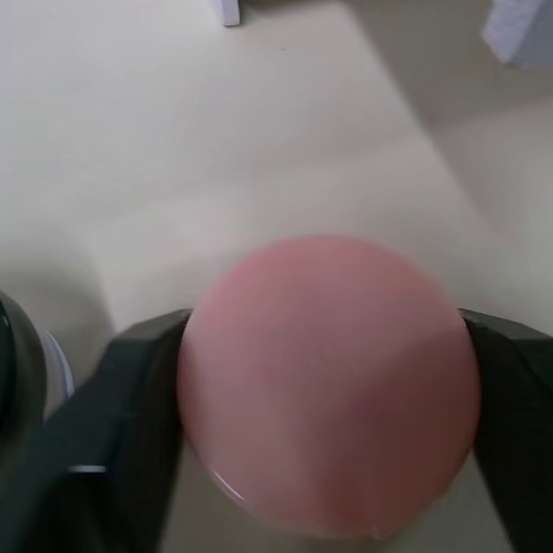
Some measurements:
**Question:** i need the depth for the pink makeup sponge
Answer in a sentence.
**Answer:** The camera is 8.0 centimeters from the pink makeup sponge.

**Question:** What would you say the width of the pink makeup sponge is? Tell me briefly.
**Answer:** Around 5.3 centimeters, I'd say.

